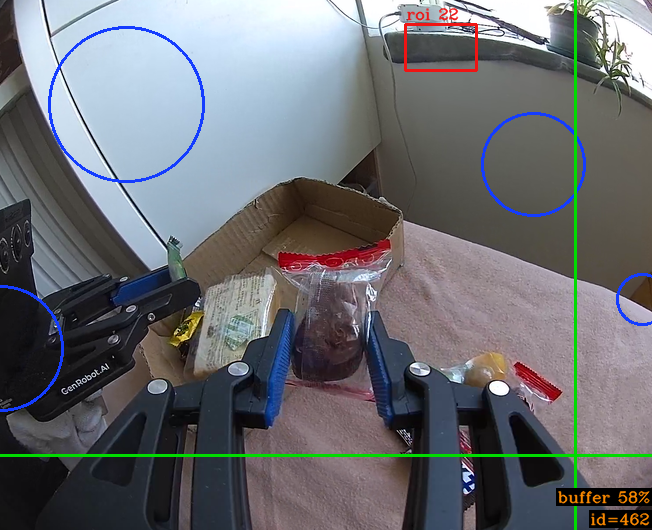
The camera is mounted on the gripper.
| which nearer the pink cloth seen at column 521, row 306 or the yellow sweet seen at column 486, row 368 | the yellow sweet |
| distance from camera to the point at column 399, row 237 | 9.4 in |
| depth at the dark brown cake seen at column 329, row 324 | 4.1 in |
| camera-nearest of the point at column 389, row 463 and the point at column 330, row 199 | the point at column 389, row 463 |
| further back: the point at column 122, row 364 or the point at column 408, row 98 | the point at column 408, row 98 |
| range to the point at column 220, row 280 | 12.0 in |
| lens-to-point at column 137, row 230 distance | 11.4 in |
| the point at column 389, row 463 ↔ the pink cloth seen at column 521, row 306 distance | 7.3 in |
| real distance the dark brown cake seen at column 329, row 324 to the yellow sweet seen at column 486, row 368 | 6.3 in |
